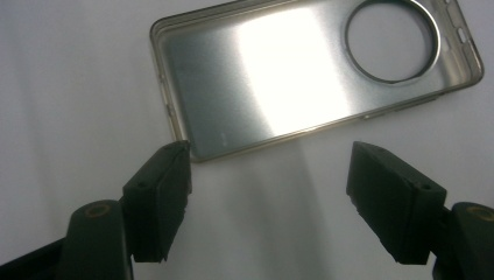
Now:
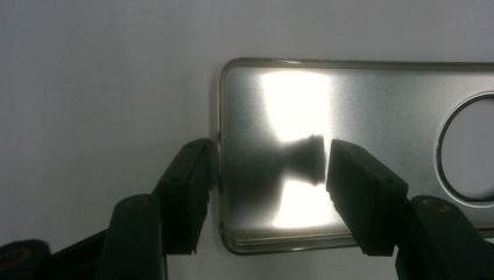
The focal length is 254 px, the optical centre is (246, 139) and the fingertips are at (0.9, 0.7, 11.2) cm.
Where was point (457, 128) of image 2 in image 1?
[357, 33]
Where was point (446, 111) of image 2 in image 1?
[341, 22]
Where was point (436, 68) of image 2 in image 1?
out of view
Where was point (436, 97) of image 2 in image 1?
[327, 14]
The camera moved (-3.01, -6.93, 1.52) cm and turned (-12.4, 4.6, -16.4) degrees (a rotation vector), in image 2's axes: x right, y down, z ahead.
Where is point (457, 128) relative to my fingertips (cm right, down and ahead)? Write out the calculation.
Match in image 1: (357, 33)
Lens distortion: small
Corrected for the turn = (357, 33) rotated by (12.4, -4.6, 16.4) degrees = (379, 5)
Shift in y = 5 - 128 = -123 px
Pixels from centre = 5 - 139 = -134 px
Depth = (focal length · move down - pixels from centre · move ahead) / shift = (254 · (-6.93) - (-134) · 1.52) / (-123) = (-1760.22 - (-203.68)) / (-123) = -1556.54 / (-123) = 12.7 cm
Right of the camera ≈ 10.7 cm
Down from the camera ≈ -0.5 cm
From the fingertips = (right, down, depth) - fingertips = (10.7, -0.5, 12.7) - (0.9, 0.7, 11.2) = (9.8, -1.2, 1.5) cm
Between the fingers? no
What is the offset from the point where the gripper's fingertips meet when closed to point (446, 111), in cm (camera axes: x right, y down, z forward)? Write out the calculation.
Match in image 1: (341, 22)
Lens distortion: small
Corrected for the turn = (341, 22) rotated by (12.4, -4.6, 16.4) degrees = (368, -13)
Shift in y = -13 - 111 = -124 px
Pixels from centre = -13 - 139 = -152 px
Depth = (focal length · move down - pixels from centre · move ahead) / shift = (254 · (-6.93) - (-152) · 1.52) / (-124) = (-1760.22 - (-231.04)) / (-124) = -1529.18 / (-124) = 12.3 cm
Right of the camera = (x - centre x) · depth / focal length = (446 - 246) · 12.3 / 254 = 9.7 cm
Down from the camera = (y - centre y) · depth / focal length = (111 - 139) · 12.3 / 254 = -1.4 cm
From the fingertips = (right, down, depth) - fingertips = (9.7, -1.4, 12.3) - (0.9, 0.7, 11.2) = (8.8, -2.1, 1.1) cm
Between the fingers? no
